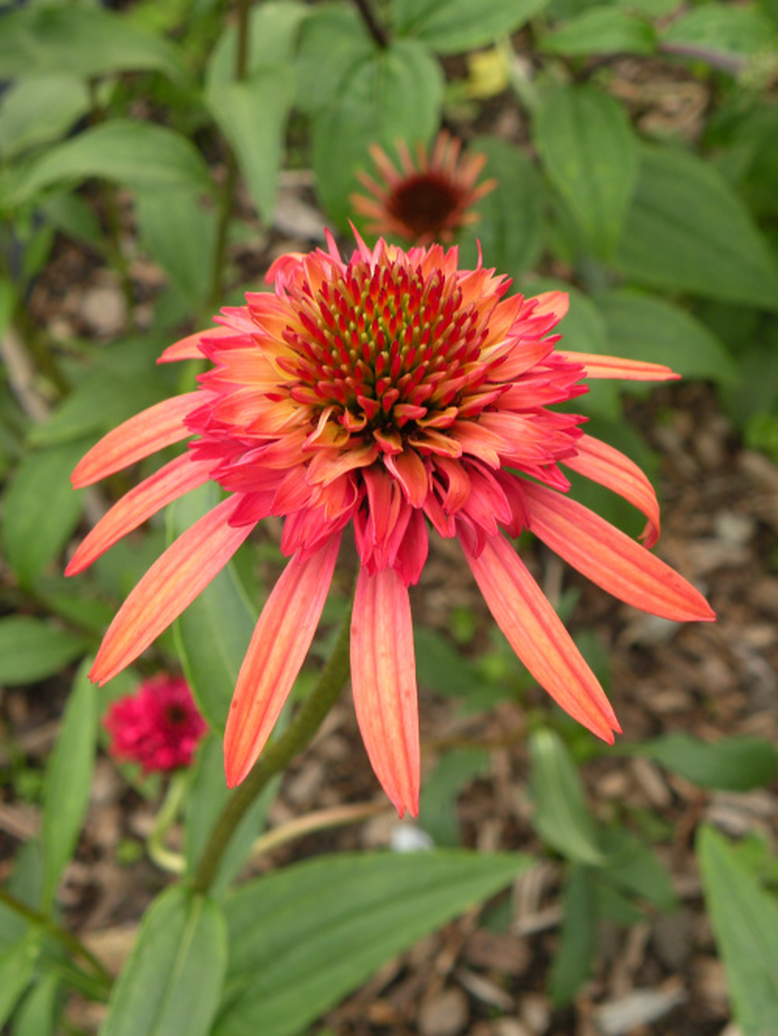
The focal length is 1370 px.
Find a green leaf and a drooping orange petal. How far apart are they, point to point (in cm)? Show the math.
Green leaf: pixel (70, 781), depth ≈ 27.1 cm
Drooping orange petal: pixel (277, 657), depth ≈ 18.6 cm
Offset across the image ≈ 5.9 cm
Depth offset = 27.1 - 18.6 = 8.5 cm
Straight-line distance = √(offset across the image² + depth offset²) = √(5.9² + 8.5²) = 10.3 cm
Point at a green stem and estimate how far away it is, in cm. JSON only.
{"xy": [277, 755], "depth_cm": 21.1}
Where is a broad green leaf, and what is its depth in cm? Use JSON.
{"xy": [212, 621], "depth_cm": 21.8}
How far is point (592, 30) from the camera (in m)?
0.287
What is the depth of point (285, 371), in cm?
19.7
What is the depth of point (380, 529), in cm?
18.5
